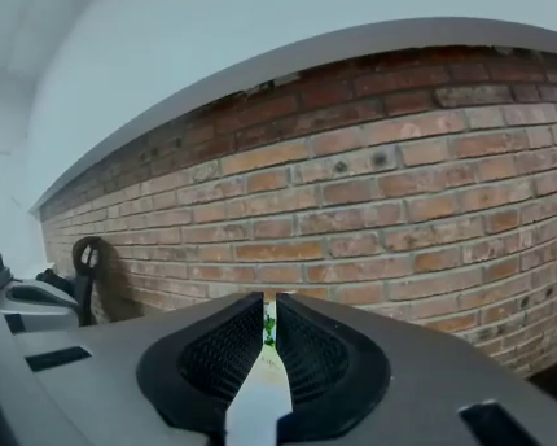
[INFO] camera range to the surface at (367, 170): 39.4 cm
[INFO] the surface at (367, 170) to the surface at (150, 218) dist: 69.3 cm
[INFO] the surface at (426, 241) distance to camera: 37.7 cm
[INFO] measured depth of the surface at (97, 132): 47.5 cm
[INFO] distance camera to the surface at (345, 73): 36.5 cm
